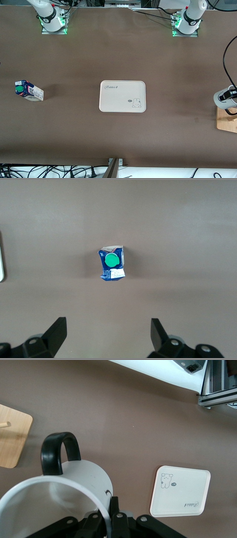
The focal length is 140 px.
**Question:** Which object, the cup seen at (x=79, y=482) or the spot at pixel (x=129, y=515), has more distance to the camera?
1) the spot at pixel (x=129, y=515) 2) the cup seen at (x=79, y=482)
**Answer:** 1

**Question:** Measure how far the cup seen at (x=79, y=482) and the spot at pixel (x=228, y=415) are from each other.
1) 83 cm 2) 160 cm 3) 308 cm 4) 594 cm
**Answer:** 1

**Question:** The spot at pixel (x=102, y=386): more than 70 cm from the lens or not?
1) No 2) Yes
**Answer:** 1

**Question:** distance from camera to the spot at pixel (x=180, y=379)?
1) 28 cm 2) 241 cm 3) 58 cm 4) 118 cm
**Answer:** 3

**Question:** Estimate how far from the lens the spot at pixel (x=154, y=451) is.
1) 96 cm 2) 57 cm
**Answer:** 2

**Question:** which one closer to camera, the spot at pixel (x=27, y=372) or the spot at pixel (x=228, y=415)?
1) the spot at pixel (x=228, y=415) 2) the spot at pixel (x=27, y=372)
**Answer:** 2

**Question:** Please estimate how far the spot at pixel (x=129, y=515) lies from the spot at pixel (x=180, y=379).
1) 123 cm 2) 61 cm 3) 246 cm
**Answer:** 2

